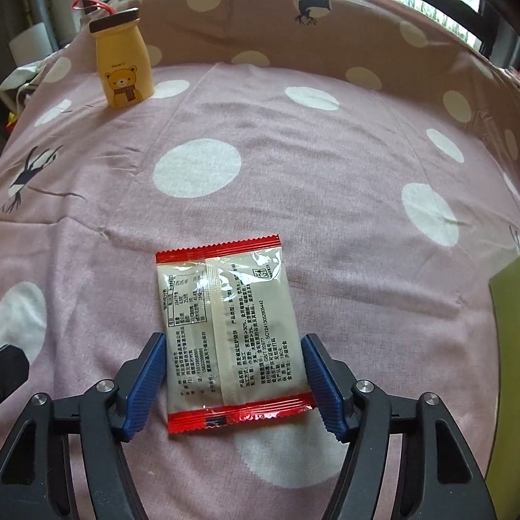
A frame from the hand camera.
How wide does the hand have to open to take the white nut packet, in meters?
0.062
